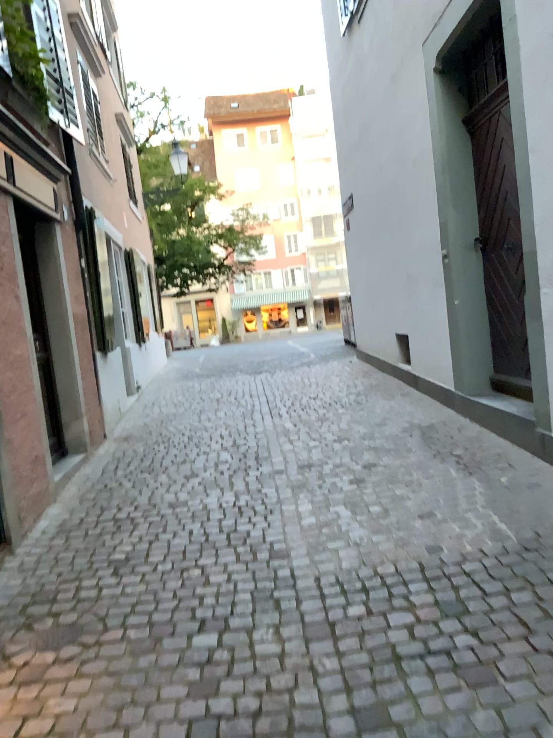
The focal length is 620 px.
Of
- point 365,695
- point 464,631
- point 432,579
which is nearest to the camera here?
point 365,695

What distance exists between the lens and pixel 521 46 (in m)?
3.45

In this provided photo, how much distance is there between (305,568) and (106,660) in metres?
0.98

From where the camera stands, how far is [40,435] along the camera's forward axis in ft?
13.3

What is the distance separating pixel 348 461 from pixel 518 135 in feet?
7.77

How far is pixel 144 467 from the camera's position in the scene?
16.1 feet

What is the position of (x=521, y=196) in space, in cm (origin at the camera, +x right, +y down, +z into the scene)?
(143, -96, 358)

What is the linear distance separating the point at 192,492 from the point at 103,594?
4.56 feet

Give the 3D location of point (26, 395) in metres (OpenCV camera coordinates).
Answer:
(-1.55, 0.21, 3.84)

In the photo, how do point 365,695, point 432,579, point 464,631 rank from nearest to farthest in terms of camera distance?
point 365,695, point 464,631, point 432,579

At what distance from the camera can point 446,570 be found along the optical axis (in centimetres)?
266

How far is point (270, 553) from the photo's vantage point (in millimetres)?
3074

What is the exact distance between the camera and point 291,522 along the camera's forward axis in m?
3.45

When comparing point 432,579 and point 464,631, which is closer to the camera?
point 464,631

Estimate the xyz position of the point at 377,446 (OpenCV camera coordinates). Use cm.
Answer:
(76, 64, 462)

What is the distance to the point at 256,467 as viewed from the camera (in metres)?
4.66

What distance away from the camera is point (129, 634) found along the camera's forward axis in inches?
95.7

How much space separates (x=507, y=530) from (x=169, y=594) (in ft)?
5.26

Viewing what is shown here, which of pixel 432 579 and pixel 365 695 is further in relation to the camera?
pixel 432 579

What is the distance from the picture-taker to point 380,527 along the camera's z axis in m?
3.20

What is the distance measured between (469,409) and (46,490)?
3211 millimetres

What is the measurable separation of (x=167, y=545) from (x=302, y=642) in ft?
4.02
